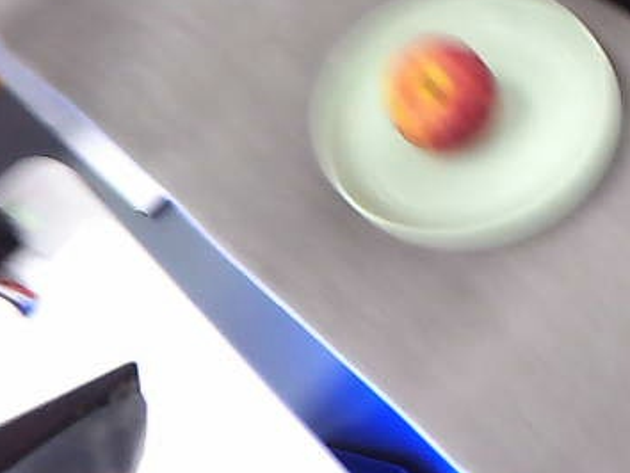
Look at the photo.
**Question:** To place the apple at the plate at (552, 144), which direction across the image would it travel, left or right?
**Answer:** Right.

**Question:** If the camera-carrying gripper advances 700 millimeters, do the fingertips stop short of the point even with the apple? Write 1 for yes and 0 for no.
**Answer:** 0

